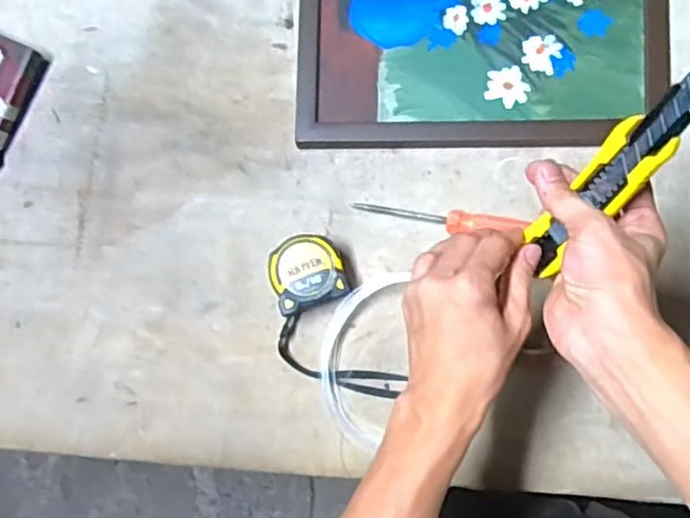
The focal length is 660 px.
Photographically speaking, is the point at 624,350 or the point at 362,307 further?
the point at 362,307

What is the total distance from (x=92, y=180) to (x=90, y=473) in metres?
0.93

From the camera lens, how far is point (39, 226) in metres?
0.67

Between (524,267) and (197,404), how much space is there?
14.01 inches

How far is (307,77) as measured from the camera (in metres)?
0.64

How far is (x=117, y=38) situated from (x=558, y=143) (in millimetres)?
453

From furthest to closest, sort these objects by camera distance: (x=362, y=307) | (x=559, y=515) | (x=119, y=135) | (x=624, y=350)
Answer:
1. (x=119, y=135)
2. (x=362, y=307)
3. (x=559, y=515)
4. (x=624, y=350)

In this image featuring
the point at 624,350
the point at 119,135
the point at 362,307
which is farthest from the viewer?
the point at 119,135

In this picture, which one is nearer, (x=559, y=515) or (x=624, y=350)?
(x=624, y=350)

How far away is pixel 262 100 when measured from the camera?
0.67 metres

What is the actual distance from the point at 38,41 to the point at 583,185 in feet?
1.91

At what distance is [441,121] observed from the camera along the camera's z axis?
2.071 ft

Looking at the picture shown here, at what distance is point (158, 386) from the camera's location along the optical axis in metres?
0.63

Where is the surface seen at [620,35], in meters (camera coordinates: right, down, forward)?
(0.250, -0.202, 0.616)

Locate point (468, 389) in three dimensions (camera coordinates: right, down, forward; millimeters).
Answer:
(72, 76, 381)

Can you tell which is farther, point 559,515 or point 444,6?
point 444,6

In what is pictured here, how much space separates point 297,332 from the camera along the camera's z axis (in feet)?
2.04

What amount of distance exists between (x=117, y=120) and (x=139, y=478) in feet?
3.03

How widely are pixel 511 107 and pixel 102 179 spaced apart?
1.339 feet

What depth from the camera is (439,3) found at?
2.118 ft

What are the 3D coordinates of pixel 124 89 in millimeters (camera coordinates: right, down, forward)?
(-226, -172, 691)

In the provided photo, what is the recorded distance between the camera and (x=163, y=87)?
2.239 ft

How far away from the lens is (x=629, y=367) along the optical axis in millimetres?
339
